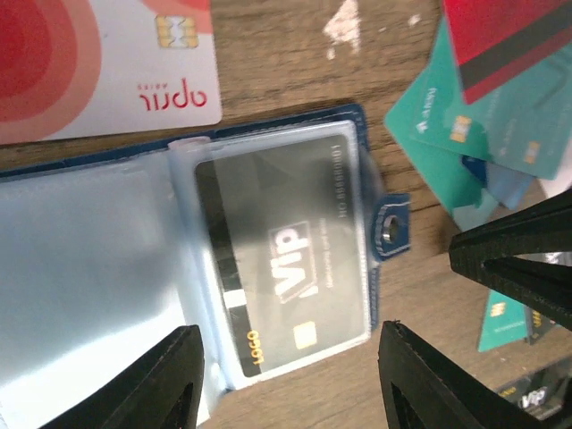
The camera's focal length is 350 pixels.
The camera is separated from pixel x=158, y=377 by 0.065 m.
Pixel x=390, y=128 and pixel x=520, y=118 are 0.078 m apart.
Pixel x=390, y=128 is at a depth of 0.142 m.
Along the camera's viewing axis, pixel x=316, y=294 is 0.136 m out.
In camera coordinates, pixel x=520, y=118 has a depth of 0.169 m.
